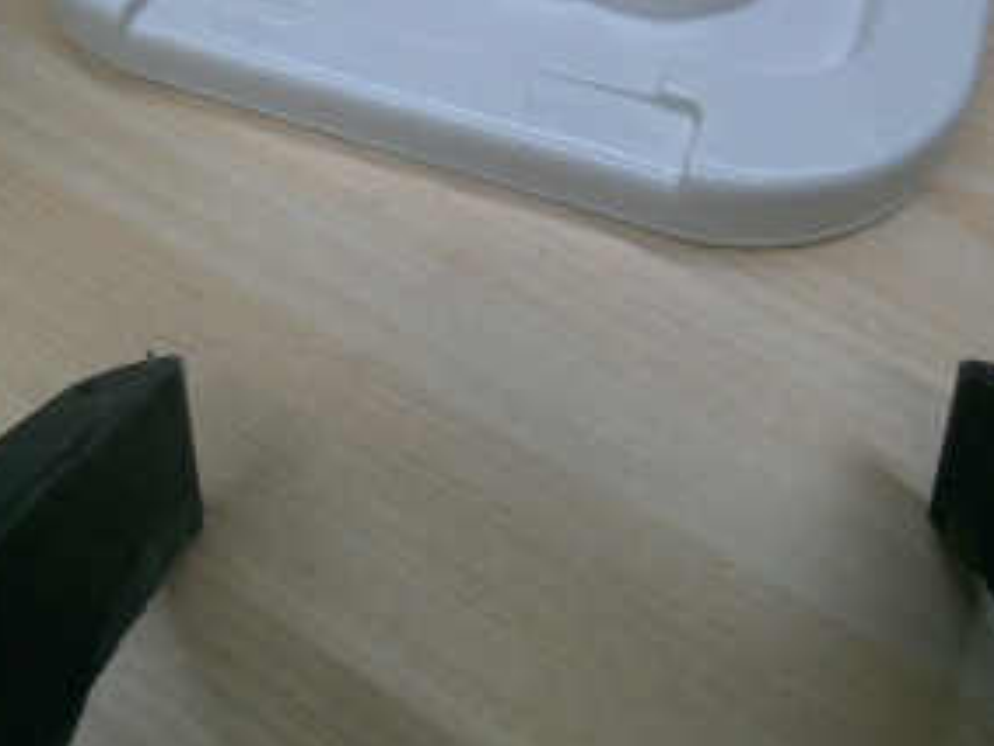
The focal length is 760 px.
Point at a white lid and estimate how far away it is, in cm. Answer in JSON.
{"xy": [544, 85], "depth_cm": 11.6}
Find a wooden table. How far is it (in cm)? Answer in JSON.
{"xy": [491, 439], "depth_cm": 10.1}
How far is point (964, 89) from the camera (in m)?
0.113
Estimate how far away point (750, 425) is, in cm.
10.2
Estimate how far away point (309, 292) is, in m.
0.112
